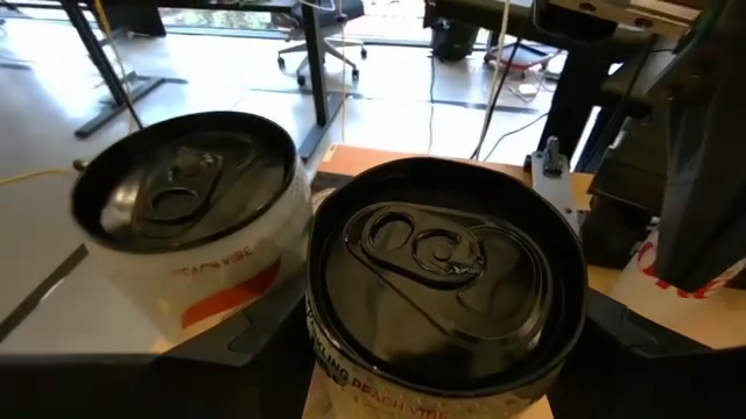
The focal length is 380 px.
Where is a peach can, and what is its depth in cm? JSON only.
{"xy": [443, 291], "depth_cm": 7.7}
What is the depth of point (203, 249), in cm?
8.2
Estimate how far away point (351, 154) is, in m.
0.60
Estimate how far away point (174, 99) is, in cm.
244.9
